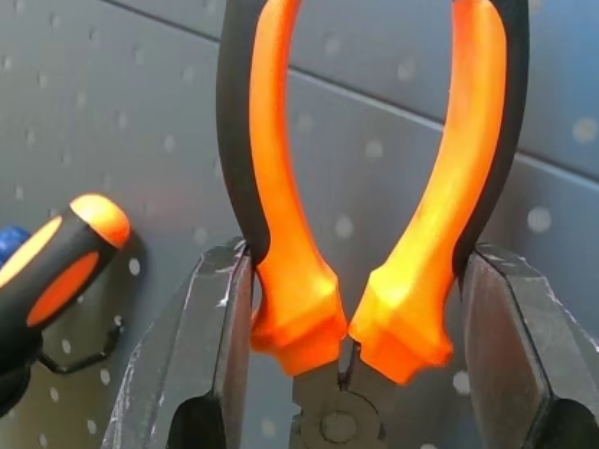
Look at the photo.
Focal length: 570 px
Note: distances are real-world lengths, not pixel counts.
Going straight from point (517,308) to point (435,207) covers 1.1 inches.
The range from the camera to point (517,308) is 4.1 inches.
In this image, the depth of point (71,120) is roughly 9.2 inches.
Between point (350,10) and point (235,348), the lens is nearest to point (235,348).
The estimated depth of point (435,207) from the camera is 4.8 inches.
